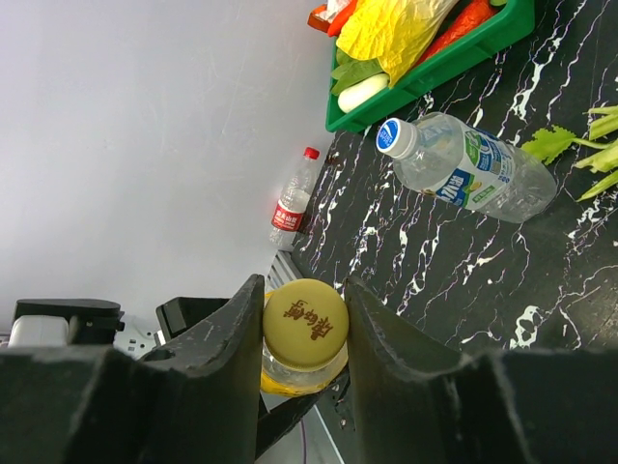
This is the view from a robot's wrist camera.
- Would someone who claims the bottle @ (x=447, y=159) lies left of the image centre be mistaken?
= yes
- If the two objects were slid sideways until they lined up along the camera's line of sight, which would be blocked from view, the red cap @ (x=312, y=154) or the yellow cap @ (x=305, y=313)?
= the red cap
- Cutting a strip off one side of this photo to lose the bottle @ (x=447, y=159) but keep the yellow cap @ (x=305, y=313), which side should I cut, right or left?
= right
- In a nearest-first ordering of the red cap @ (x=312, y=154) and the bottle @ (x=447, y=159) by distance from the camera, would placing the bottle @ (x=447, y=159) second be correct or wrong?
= wrong
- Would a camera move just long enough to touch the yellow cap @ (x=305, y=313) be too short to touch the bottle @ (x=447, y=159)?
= yes
